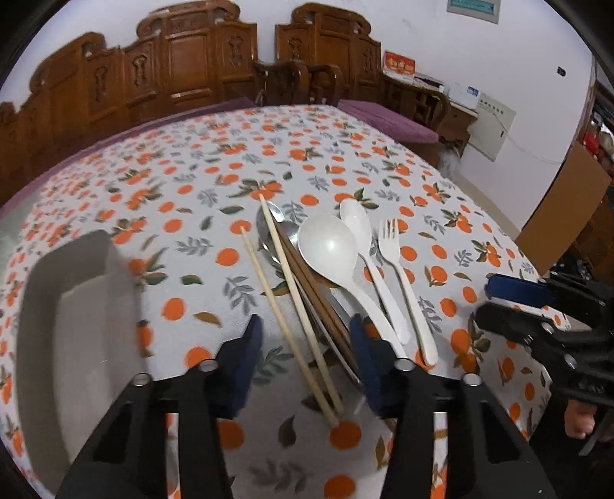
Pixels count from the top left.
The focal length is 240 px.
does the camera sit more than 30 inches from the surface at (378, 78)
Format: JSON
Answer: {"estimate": true}
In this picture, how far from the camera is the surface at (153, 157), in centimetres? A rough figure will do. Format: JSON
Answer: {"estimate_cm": 33}
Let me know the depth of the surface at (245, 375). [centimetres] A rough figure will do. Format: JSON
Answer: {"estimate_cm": 8}
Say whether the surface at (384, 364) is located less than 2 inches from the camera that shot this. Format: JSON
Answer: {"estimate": false}
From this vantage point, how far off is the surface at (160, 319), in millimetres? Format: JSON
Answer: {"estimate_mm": 160}
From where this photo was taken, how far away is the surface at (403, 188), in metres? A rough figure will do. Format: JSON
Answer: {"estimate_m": 0.32}
